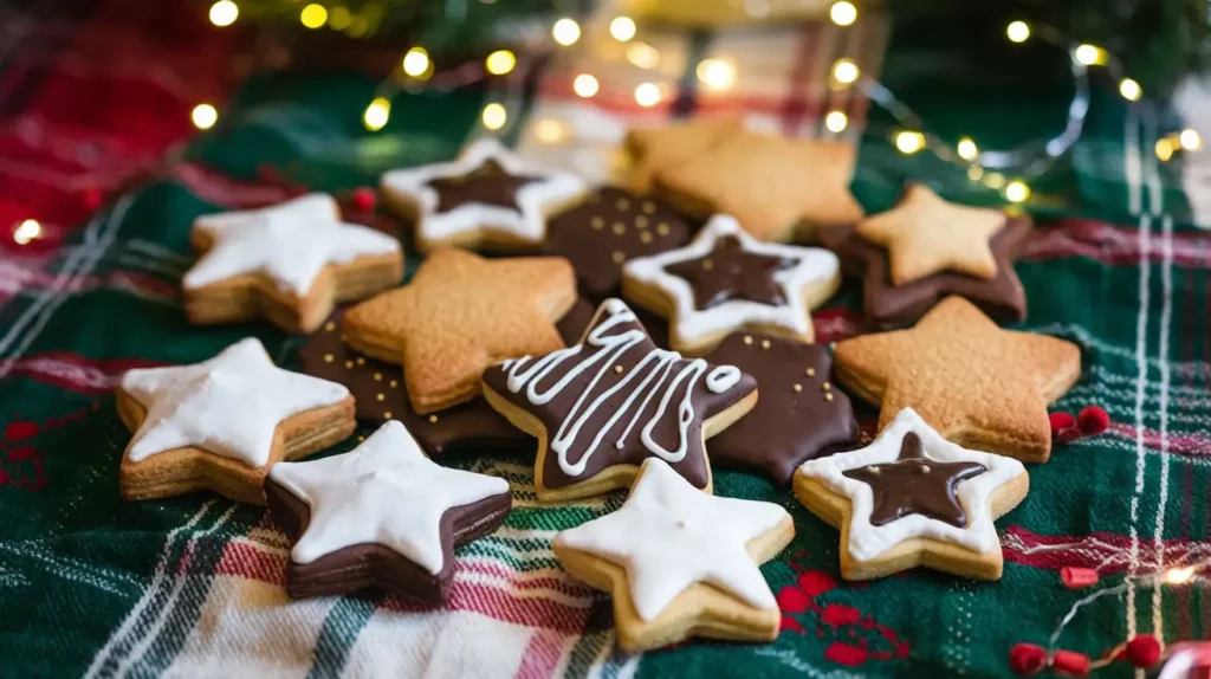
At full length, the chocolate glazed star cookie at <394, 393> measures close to seven centimetres.
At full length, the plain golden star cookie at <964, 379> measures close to seven centimetres.
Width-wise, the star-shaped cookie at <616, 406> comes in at seven centimetres.
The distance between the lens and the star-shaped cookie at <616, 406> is forty-eight centimetres.
